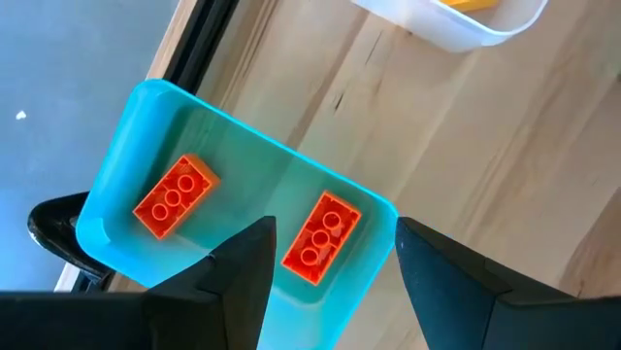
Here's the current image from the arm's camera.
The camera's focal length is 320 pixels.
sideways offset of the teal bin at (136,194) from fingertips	152 millimetres to the left
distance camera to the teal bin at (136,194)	251 millimetres
